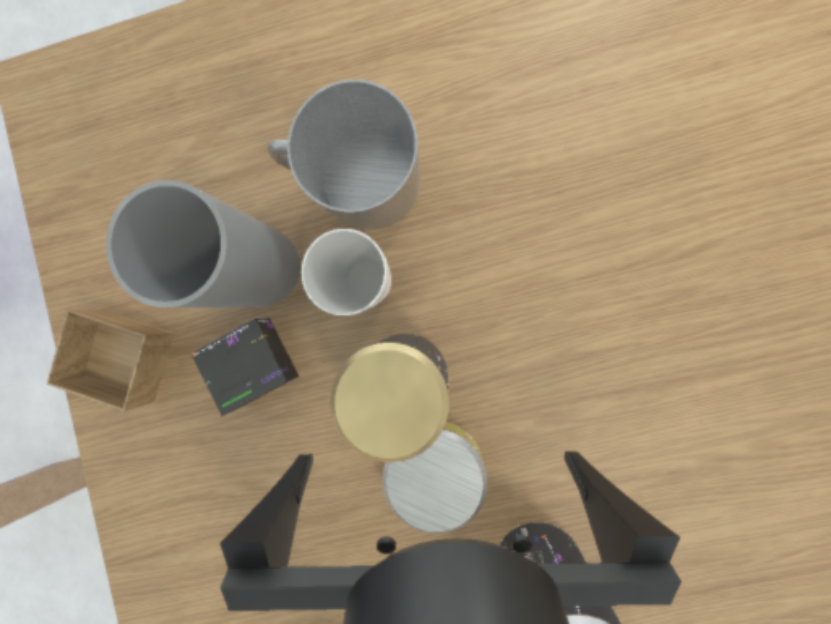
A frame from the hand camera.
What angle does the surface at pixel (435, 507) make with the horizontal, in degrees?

0°

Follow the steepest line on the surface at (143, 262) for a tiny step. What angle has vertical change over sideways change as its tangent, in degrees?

89°

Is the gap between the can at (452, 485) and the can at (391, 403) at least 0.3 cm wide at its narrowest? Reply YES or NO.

YES

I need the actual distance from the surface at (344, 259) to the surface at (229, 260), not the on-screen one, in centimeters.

10.1 cm

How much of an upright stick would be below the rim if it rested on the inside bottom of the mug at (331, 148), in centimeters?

6.8 cm

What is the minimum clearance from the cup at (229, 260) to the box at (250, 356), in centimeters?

1.0 cm

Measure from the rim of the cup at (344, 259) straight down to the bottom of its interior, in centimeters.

8.4 cm

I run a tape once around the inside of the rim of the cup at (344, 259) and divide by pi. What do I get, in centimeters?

5.6 cm

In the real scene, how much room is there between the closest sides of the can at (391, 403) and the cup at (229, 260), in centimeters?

9.1 cm

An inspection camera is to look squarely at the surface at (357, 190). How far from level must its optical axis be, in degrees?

90°

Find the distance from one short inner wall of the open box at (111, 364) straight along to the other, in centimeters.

7.2 cm

